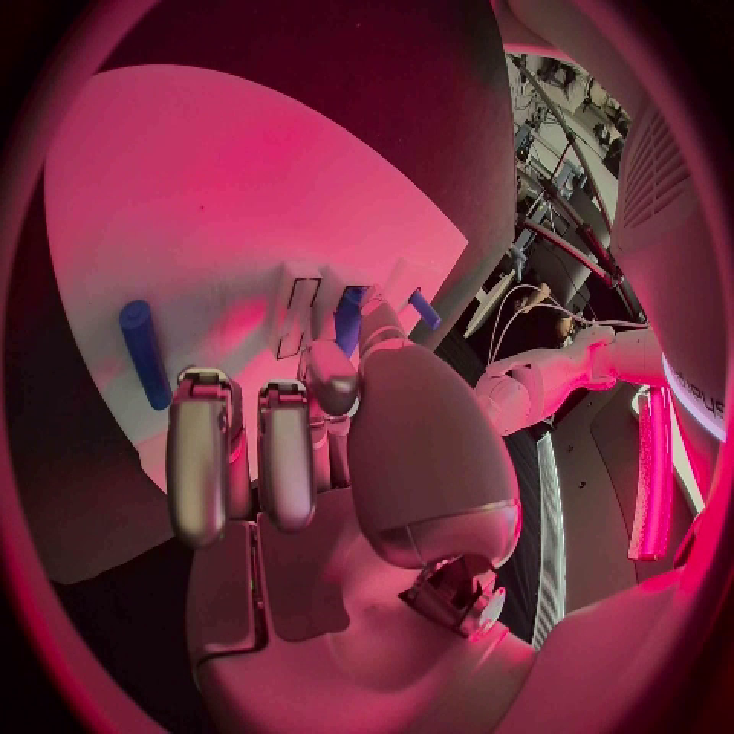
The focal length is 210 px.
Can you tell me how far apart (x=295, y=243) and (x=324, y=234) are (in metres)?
0.018

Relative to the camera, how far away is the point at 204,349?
95mm

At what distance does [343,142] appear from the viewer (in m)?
0.075

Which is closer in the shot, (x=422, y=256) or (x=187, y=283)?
(x=187, y=283)

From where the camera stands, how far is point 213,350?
101 mm

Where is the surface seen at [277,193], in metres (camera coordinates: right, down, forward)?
(-0.037, -0.060, 0.074)

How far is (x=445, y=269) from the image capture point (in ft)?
0.891

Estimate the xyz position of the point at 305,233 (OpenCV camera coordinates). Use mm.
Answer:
(-29, -56, 97)

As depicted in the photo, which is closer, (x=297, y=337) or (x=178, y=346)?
(x=178, y=346)

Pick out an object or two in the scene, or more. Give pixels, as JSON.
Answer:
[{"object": "blue cylindrical peg", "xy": [146, 352]}]

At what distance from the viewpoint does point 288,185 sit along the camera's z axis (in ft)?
0.244

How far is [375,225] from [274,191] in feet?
0.241

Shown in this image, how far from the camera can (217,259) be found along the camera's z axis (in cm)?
7.3

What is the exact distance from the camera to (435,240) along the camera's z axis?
0.194m

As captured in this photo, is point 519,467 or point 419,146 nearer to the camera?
point 419,146

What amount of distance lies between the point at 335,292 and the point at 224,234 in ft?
0.226

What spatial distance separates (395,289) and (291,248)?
124 mm

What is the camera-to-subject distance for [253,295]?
0.326ft
